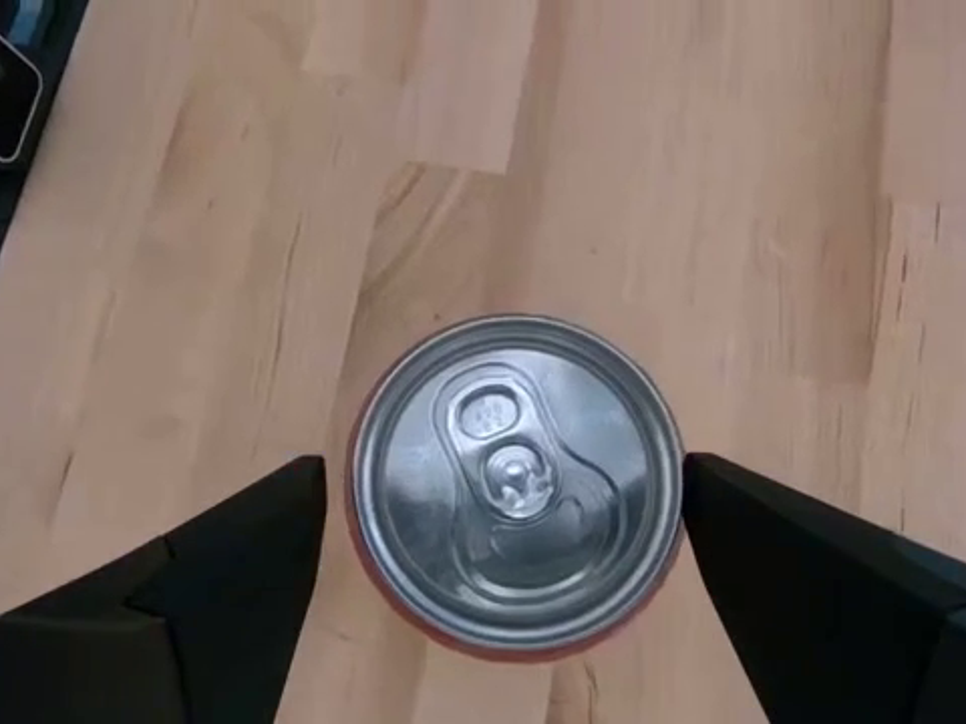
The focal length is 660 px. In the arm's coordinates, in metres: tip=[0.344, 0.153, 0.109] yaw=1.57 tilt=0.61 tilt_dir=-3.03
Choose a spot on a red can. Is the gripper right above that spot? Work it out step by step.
Red can: pixel (516, 483)
Where the gripper would land: (512, 476)
Offset right in the picture ≈ 0.000 m
Offset up in the picture ≈ -0.001 m
Picture right, in the arm's axes = (cos(yaw), sin(yaw)) = (cos(1.57), sin(1.57)) = (0.001, 1.000)
Picture up, in the arm's axes = (-sin(yaw), cos(yaw)) = (-1.000, 0.001)
Move = offset right × picture right + offset up × picture up = 0.000 × (0.001, 1.000) + (-0.001) × (-1.000, 0.001) = (0.001, 0.000) m
Goal = tip + move = (0.344, 0.153) + (0.001, 0.000) = (0.345, 0.153) m
Length of the move = √(0.001² + 0.000²) = 0.001 m
Lined up (within 0.02 m)? 0.001 < 0.02, so yes
